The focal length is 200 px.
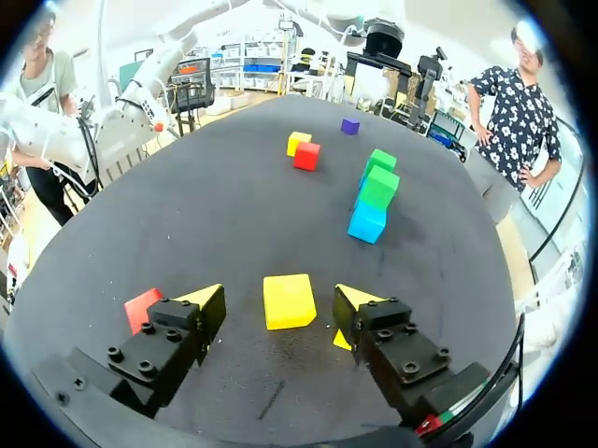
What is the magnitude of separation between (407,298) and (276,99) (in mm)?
637

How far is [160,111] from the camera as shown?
414 millimetres

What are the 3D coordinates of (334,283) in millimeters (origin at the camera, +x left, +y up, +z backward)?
(-40, -55, -155)

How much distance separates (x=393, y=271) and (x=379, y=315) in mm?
124

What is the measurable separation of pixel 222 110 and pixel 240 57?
2206 millimetres

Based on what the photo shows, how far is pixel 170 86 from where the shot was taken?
3.215 ft

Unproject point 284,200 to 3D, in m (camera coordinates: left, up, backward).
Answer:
(0.002, 0.020, -0.221)

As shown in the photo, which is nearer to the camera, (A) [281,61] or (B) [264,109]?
(B) [264,109]

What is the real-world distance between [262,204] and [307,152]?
0.325 feet

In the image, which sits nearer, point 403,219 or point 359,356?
point 359,356

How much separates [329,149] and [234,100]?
3078 mm

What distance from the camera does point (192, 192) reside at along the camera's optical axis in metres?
0.22

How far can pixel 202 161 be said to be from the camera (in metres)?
0.27

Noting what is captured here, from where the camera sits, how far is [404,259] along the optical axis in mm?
176

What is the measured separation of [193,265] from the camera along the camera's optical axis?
0.15m

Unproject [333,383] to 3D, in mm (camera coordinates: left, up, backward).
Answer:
(-32, -114, -97)

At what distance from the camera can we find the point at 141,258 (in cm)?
14.9

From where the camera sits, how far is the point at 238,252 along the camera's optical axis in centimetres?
16.9

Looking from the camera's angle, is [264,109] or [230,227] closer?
[230,227]

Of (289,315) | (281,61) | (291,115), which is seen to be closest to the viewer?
(289,315)

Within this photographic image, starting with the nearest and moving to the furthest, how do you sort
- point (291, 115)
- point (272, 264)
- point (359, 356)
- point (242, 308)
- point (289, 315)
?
point (359, 356)
point (289, 315)
point (242, 308)
point (272, 264)
point (291, 115)

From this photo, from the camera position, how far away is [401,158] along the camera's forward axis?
35.0cm

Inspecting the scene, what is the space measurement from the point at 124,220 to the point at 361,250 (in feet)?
0.87
